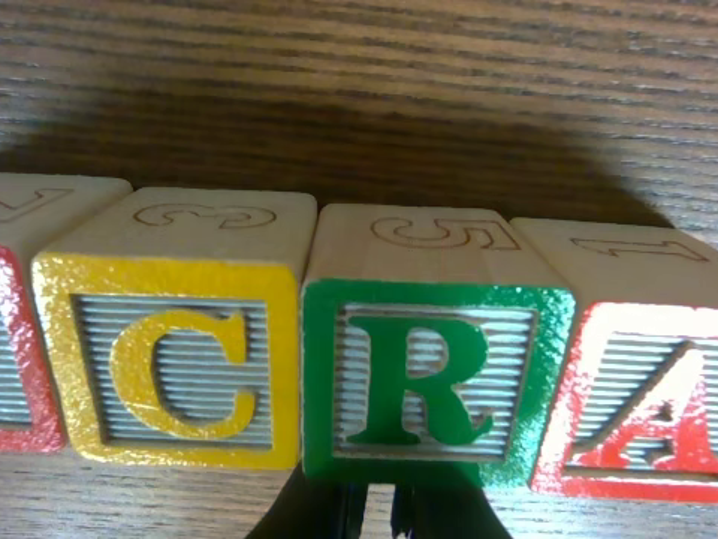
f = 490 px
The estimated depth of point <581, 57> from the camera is 7 centimetres.
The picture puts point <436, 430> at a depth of 6 centimetres.
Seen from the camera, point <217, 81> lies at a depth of 7 centimetres.
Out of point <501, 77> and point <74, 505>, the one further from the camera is point <74, 505>.
